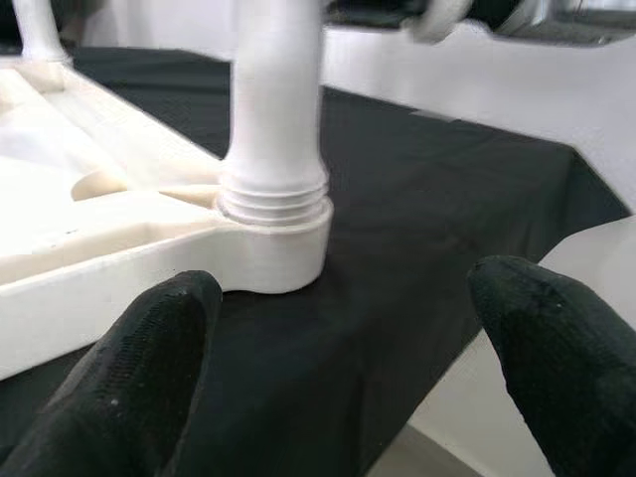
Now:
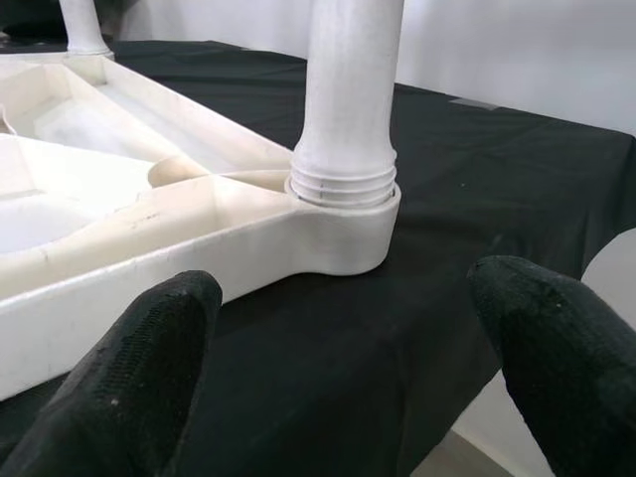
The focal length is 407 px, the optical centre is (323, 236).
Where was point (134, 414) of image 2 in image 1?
on the gripper
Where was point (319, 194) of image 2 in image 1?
[246, 210]
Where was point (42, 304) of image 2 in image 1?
out of view
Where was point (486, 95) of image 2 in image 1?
[445, 108]
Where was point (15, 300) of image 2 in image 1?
out of view
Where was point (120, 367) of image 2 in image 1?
on the gripper
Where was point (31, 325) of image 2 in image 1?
out of view
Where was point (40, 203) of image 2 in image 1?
out of view
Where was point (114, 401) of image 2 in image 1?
on the gripper
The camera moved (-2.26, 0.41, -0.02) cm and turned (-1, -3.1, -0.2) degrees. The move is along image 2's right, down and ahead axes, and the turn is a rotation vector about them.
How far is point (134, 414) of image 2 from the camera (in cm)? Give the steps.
In image 1: it moves with the camera, so can't triangulate
Estimated depth ≈ 5.9 cm
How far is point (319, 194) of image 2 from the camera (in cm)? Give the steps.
In image 1: (246, 210)
Lens distortion: small
Corrected for the turn = (246, 210) rotated by (1, 3.1, 0.2) degrees = (269, 203)
Parallax in x = 269 - 319 = -50 px
Pixels from centre = 269 - 323 = -54 px
Depth = (focal length × move right - pixels from centre × move ahead) / parallax = (407 × (-2.26) - (-54) × (-0.02)) / (-50) = (-919.82 - 1.08) / (-50) = -920.9 / (-50) = 18.4 cm
